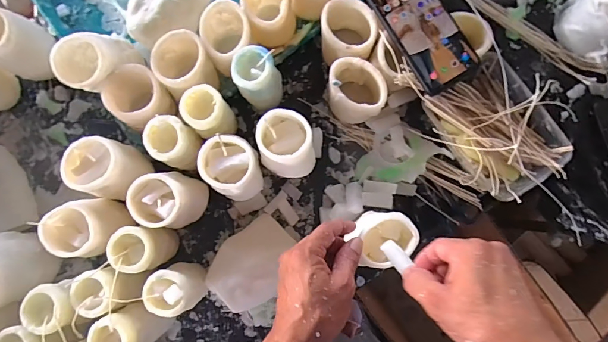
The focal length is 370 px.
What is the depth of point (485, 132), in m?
0.444
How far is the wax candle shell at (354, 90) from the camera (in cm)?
49.2
